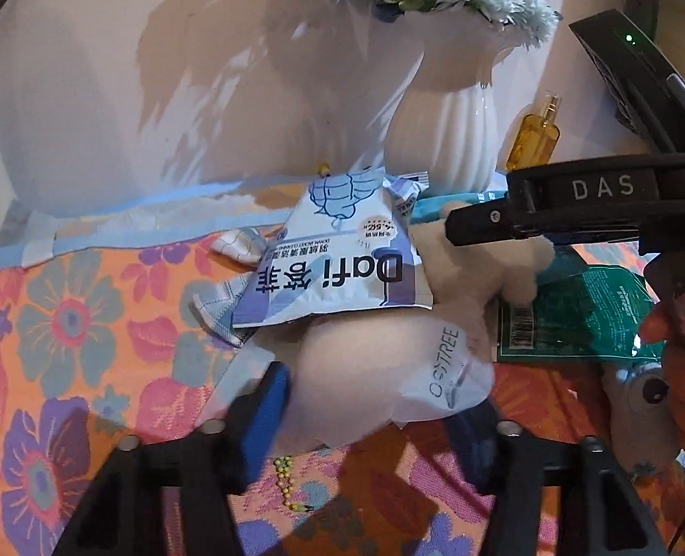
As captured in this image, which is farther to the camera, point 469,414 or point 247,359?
point 247,359

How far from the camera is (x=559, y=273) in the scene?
0.162 m

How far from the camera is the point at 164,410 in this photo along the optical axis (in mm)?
115

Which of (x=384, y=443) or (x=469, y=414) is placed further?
(x=384, y=443)

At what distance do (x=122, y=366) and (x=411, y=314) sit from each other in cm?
14.7

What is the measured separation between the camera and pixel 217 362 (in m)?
0.137

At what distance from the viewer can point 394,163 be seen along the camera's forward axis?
0.219m

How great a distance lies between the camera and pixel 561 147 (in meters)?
0.375

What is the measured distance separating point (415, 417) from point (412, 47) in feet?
1.007

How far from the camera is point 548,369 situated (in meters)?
0.148

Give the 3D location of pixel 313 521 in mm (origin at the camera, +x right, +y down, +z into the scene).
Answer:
(-13, 96, 92)

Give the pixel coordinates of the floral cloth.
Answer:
(90, 330)

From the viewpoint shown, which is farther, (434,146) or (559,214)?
(434,146)

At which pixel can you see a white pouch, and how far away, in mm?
(387, 380), 89 mm

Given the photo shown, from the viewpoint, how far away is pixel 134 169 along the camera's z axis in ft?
0.749

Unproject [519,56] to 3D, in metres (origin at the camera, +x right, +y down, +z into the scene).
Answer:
(0.208, -0.273, 0.249)

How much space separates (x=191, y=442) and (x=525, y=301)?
17.4 cm

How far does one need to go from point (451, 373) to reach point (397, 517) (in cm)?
7.0

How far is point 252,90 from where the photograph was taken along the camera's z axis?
0.225 metres
